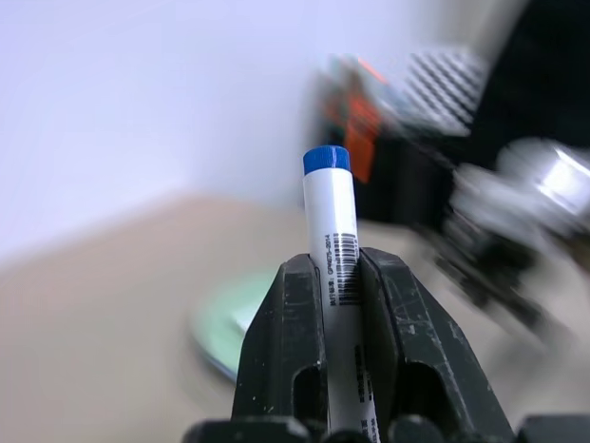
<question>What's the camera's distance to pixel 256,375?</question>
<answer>About 0.061 m.</answer>
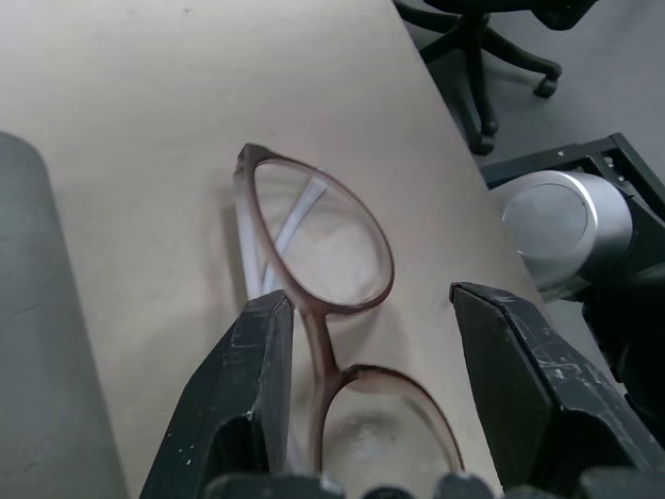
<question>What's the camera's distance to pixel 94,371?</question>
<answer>About 0.107 m.</answer>
